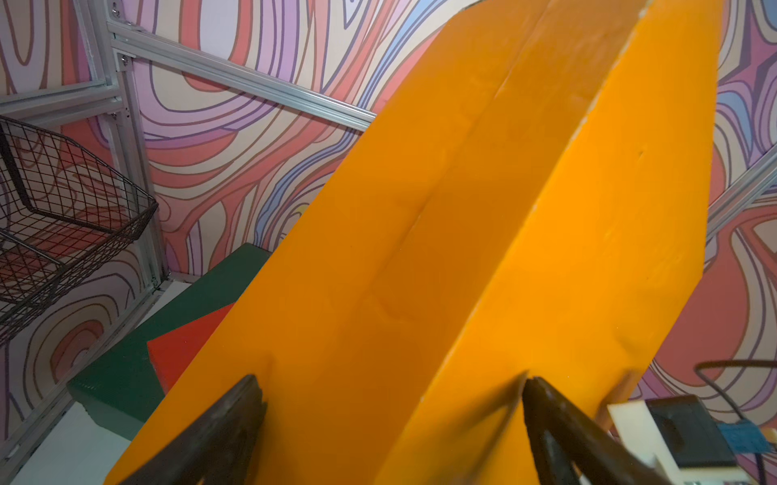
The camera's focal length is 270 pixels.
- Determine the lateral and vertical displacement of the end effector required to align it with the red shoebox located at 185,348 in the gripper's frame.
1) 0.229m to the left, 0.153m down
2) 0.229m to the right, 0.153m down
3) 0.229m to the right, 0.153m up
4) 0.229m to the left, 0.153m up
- 1
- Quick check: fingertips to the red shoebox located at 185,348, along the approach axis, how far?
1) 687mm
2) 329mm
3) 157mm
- 3
